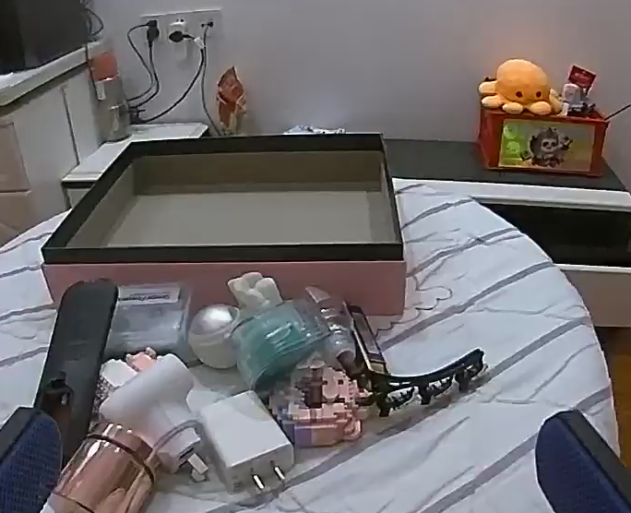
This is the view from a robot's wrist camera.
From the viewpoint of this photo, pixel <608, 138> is 60.7 inches away.
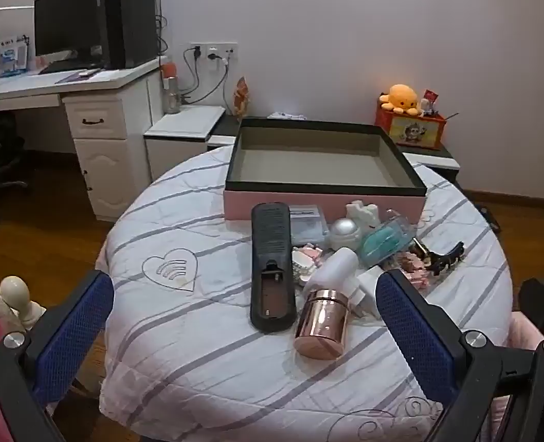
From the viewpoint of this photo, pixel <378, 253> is 13.7 inches away.
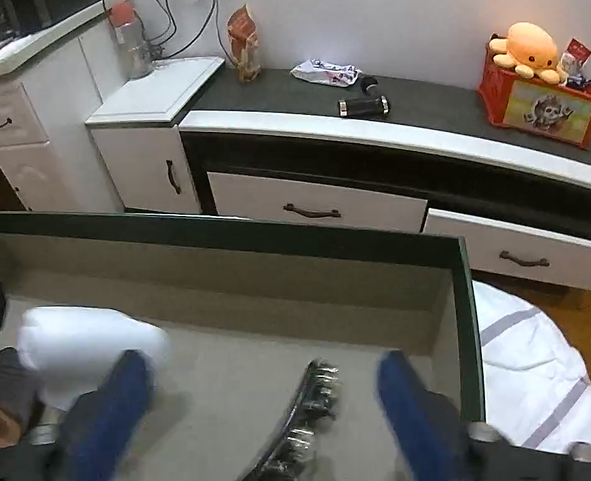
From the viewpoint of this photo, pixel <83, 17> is 33.5 inches away.
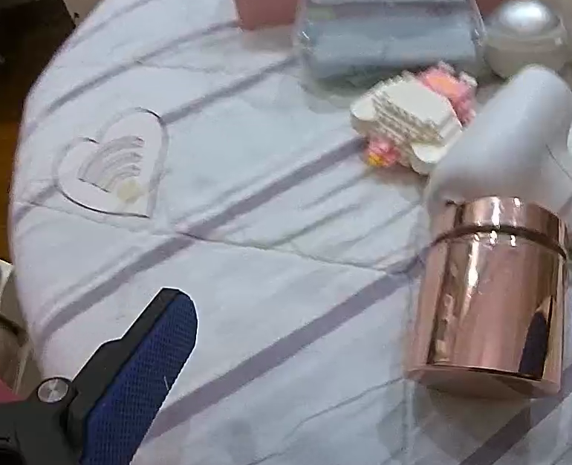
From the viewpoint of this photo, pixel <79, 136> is 8.9 inches away.
